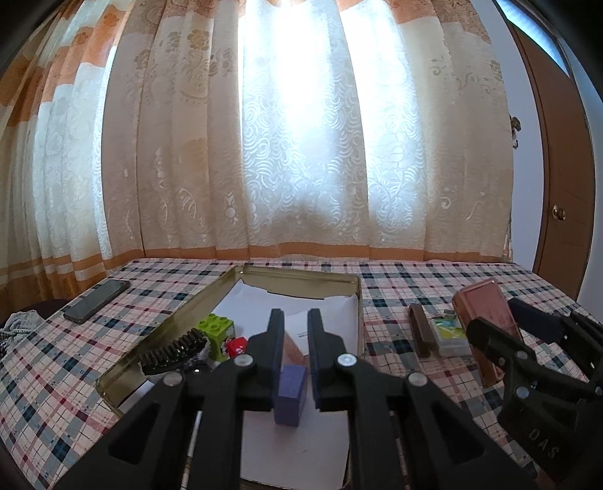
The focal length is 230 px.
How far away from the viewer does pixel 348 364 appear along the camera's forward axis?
0.249 feet

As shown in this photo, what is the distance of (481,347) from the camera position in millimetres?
94

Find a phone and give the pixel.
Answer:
(96, 300)

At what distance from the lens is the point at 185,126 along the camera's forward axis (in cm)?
42.2

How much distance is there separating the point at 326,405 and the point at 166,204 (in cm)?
57.2

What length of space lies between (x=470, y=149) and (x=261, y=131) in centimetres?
49.9

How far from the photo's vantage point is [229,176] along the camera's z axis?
0.460 m

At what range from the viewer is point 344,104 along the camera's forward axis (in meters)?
0.387

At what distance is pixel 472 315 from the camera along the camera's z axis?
0.377 feet

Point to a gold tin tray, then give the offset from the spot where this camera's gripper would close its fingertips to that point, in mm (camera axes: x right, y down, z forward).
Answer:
[302, 277], offset (12, -5, 220)

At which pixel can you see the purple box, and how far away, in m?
(290,394), 0.139 m

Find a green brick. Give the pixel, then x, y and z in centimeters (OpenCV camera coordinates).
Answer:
[217,332], at (-7.7, 7.4, 21.1)

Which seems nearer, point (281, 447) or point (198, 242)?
point (281, 447)

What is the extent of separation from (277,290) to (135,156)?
0.502 m

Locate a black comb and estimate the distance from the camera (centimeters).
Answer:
(172,352), 16.8 centimeters

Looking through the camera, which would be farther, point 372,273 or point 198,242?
point 198,242

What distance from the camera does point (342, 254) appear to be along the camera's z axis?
531 millimetres

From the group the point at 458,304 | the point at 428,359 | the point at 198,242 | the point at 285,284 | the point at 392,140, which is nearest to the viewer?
the point at 458,304

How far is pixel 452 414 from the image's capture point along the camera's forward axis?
0.149 feet

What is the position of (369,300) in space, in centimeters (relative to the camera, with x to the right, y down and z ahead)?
(12.1, 6.9, 35.3)

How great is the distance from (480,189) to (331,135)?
15.97 inches

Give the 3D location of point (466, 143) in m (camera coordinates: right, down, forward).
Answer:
(0.418, -0.277, 0.390)
